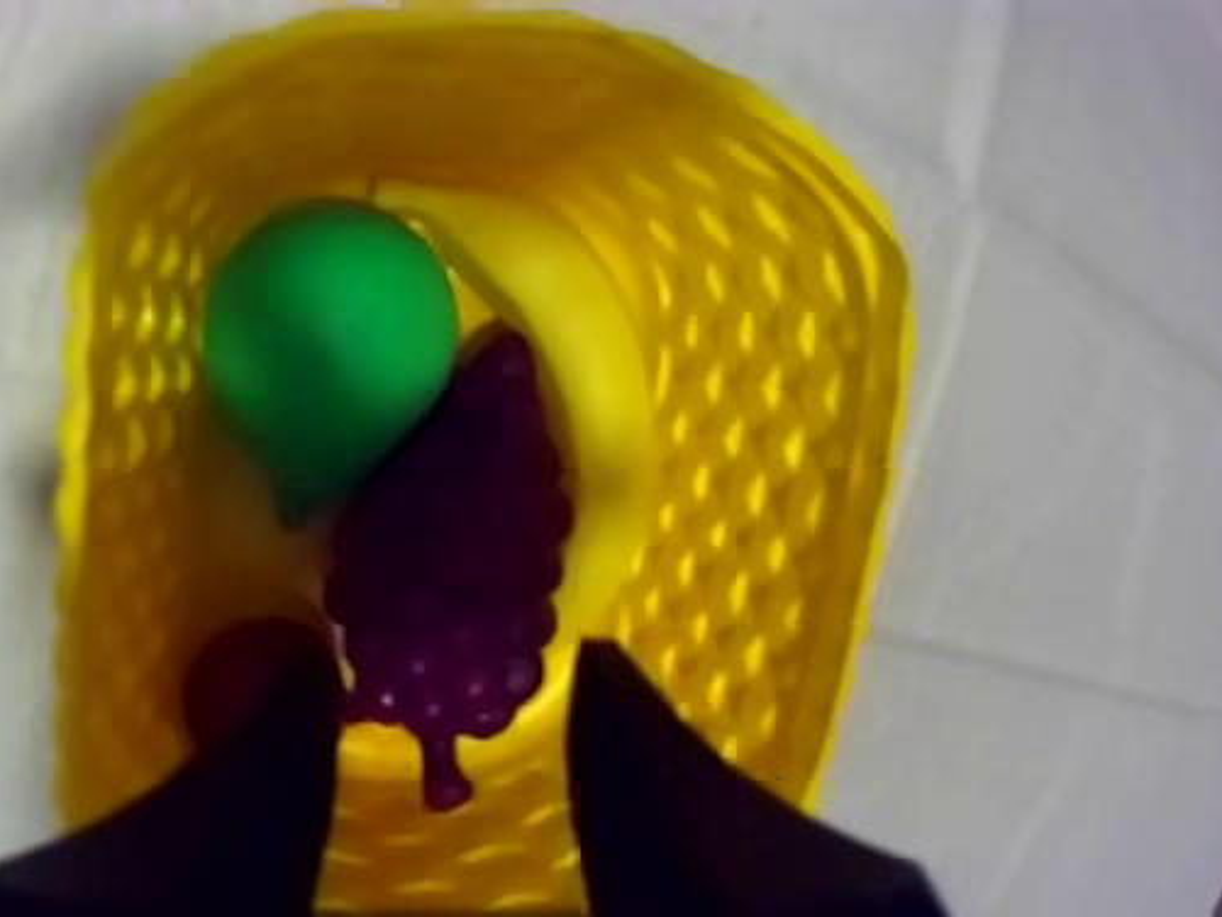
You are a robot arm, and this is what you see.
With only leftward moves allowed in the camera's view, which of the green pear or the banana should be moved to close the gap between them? The banana.
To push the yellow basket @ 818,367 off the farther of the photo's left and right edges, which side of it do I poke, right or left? Right.
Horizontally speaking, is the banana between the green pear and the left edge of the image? No.
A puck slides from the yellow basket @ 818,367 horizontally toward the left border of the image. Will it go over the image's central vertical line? Yes.
